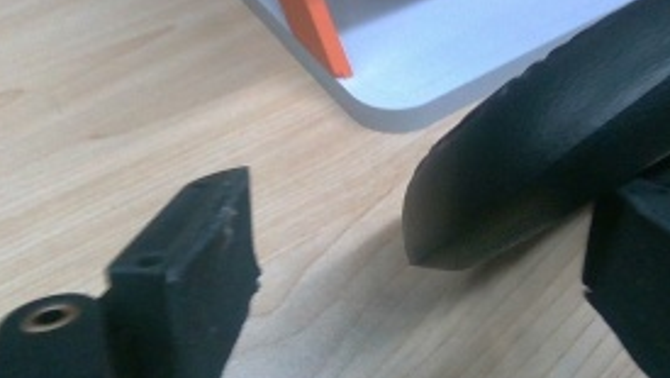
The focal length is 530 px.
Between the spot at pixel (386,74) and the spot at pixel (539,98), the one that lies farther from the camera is the spot at pixel (386,74).
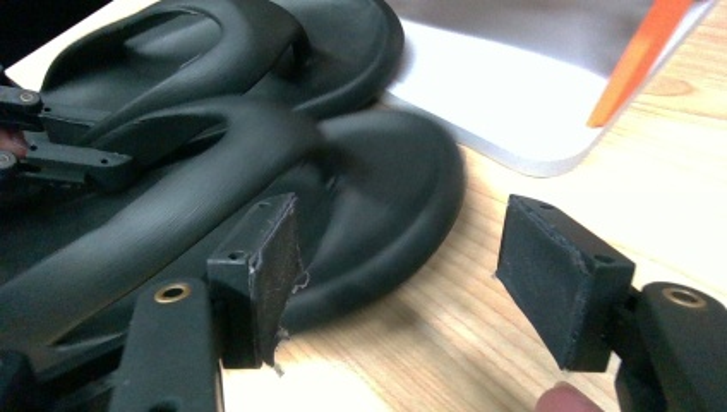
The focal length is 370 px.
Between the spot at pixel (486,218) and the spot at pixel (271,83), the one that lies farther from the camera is the spot at pixel (271,83).
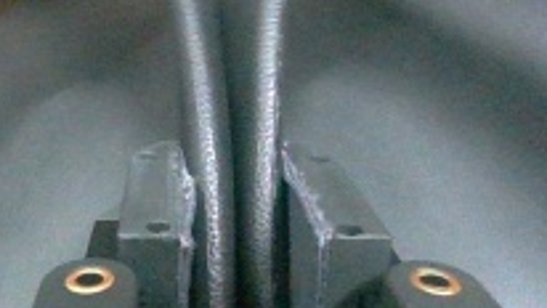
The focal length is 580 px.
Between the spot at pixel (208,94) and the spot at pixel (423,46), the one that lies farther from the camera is the spot at pixel (423,46).
